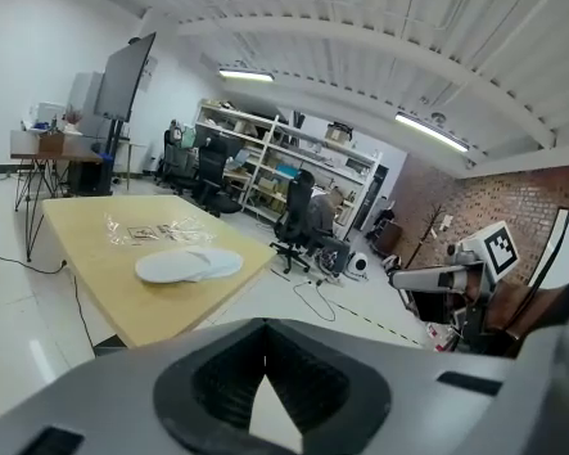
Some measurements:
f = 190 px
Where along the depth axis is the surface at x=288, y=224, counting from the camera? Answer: 2.26 m.
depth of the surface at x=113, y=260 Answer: 0.33 m.
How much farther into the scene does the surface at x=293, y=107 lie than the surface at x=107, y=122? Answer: 2.36 m.
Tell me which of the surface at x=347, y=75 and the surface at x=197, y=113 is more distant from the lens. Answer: The surface at x=197, y=113.
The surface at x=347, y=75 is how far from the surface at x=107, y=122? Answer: 3.48 m.
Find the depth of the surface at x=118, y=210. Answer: 0.52 m.
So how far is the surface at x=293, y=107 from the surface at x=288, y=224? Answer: 3.03 m.
